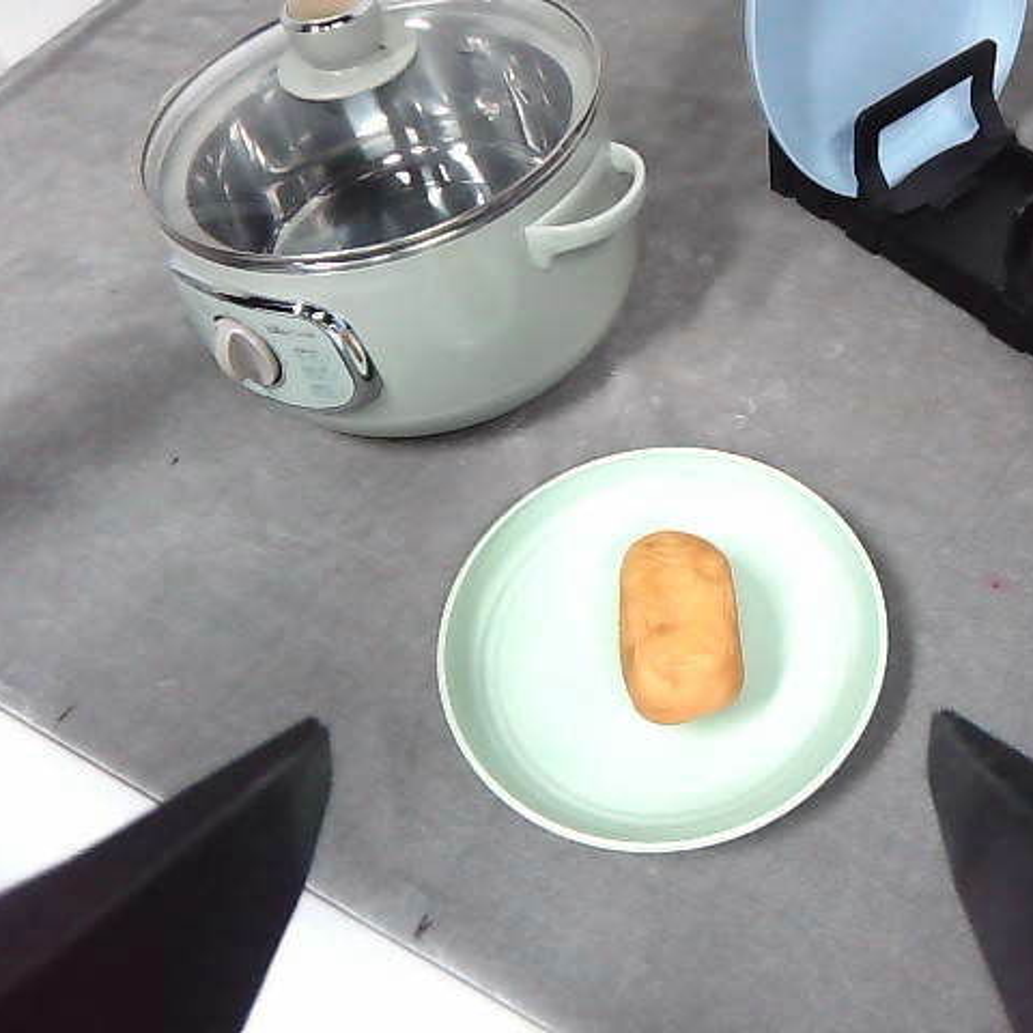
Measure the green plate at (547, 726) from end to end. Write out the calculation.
Physical size ≈ 19.7 cm
Edges: (437, 649), (885, 649)
Size in pixels = 885 - 437 = 448 px
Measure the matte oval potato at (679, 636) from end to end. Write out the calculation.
Physical size ≈ 8.3 cm
Edges: (668, 533), (688, 719)
Size in pixels = √((688 - 668)² + (719 - 533)²) = 187 px
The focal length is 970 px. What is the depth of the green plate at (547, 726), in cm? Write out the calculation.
Depth = focal length × physical size / size in pixels = 970 × 19.7 / 448 = 42.7 cm
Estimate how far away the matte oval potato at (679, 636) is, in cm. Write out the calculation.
Depth = focal length × physical size / size in pixels = 970 × 8.3 / 187 = 43.1 cm
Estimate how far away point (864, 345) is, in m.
0.544
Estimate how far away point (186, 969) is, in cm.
9.0
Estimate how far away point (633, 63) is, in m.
0.741
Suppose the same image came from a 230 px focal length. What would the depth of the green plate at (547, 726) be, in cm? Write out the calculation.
Depth = focal length × physical size / size in pixels = 230 × 19.7 / 448 = 10.1 cm
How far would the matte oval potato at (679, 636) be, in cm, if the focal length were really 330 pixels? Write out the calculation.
Depth = focal length × physical size / size in pixels = 330 × 8.3 / 187 = 14.6 cm
